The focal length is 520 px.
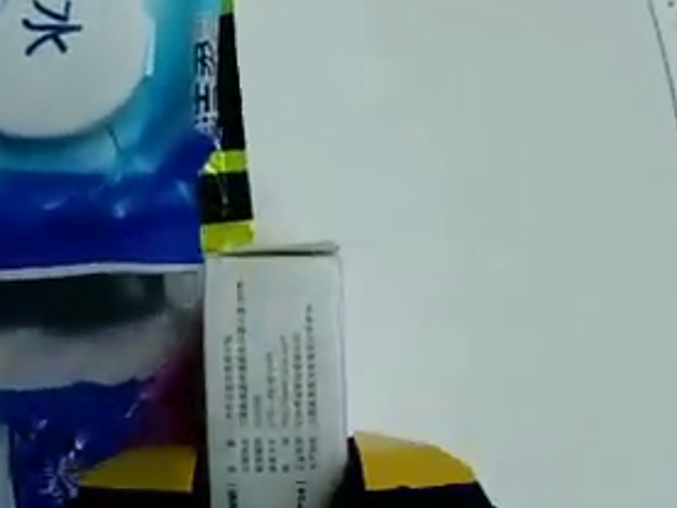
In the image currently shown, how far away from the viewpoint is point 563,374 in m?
0.202

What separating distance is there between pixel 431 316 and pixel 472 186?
49 millimetres

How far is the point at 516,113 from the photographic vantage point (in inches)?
7.52

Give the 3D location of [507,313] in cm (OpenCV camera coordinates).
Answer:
(6.5, 2.4, 19.1)

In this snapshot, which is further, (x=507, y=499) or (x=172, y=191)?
(x=507, y=499)

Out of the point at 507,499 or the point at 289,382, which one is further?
the point at 507,499

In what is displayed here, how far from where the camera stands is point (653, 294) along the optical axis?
0.721 feet

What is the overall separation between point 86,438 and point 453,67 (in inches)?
6.70

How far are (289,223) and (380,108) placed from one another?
0.051 meters

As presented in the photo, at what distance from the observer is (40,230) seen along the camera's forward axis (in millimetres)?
101

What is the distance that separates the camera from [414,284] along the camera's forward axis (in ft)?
0.584

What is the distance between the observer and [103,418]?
10.3 cm

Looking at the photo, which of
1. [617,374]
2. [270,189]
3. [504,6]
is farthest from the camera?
[617,374]

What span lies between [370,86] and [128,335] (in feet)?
0.375

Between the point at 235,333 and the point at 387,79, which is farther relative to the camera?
the point at 387,79

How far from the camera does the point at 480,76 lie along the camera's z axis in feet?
0.609

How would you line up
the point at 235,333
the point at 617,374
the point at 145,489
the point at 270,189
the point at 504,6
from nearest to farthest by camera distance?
the point at 145,489 < the point at 235,333 < the point at 270,189 < the point at 504,6 < the point at 617,374

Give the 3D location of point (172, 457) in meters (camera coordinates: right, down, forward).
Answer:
(-0.032, 0.041, 0.093)

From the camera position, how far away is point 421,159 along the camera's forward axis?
17.8 centimetres

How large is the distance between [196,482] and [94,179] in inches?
2.77

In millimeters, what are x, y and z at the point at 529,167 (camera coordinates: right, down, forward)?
(76, -33, 193)

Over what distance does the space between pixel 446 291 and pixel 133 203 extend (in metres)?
0.114

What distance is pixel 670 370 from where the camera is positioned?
228 mm
